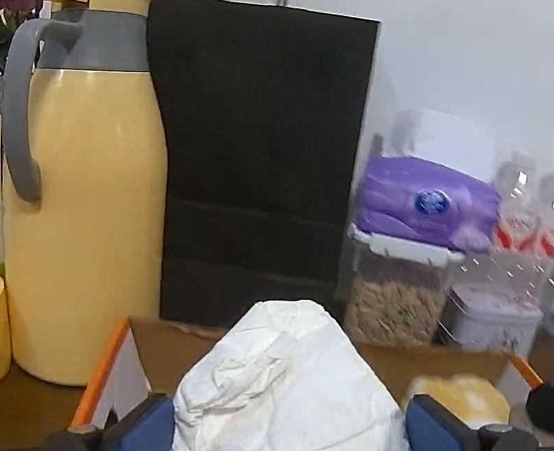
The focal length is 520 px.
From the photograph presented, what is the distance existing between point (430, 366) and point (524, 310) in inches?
7.68

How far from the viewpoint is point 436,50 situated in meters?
0.562

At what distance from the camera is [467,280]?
58.0 cm

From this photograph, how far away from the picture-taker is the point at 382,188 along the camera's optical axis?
480 millimetres

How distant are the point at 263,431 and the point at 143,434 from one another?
3.5 cm

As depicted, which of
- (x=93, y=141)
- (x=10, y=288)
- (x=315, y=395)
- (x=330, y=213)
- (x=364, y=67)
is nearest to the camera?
(x=315, y=395)

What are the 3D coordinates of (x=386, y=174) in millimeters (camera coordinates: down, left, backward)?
(-50, -105, -486)

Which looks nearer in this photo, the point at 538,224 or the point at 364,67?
the point at 364,67

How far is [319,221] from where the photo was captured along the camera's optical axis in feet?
1.647

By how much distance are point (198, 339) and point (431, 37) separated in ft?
1.401

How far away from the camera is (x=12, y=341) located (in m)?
0.390

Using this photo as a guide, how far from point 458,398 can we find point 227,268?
285 millimetres

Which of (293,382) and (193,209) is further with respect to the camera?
(193,209)

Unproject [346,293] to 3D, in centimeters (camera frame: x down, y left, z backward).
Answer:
(7.1, -7.4, -53.8)

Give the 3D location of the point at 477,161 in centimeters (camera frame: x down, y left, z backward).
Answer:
(-7.1, -20.9, -51.2)

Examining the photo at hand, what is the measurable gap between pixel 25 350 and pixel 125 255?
4.74 inches

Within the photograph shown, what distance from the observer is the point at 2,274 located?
0.462 m

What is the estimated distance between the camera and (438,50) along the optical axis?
1.843ft

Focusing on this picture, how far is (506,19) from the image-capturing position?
0.548 meters

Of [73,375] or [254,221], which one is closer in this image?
[73,375]

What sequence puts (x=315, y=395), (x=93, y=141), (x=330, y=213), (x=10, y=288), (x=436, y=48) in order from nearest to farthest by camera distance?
(x=315, y=395) → (x=93, y=141) → (x=10, y=288) → (x=330, y=213) → (x=436, y=48)

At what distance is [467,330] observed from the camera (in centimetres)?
51.7

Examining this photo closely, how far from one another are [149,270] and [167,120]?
0.156 m
